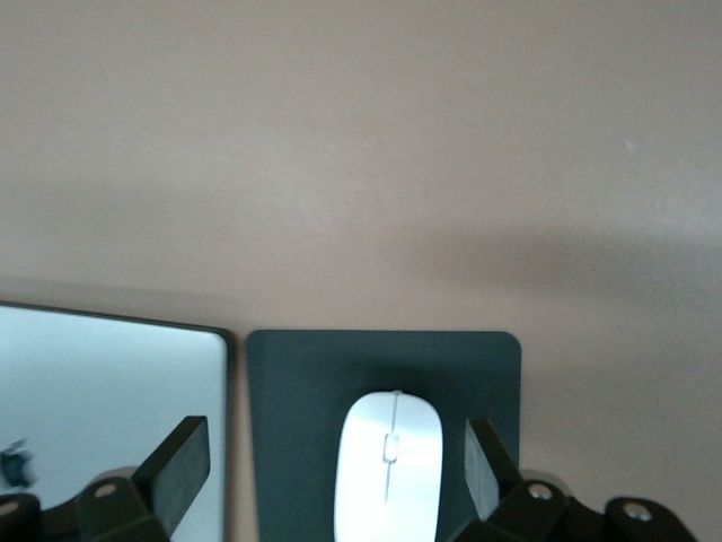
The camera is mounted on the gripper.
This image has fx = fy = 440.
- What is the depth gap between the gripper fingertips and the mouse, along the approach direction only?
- 7.4 cm
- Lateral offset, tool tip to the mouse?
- Right: 2.5 cm
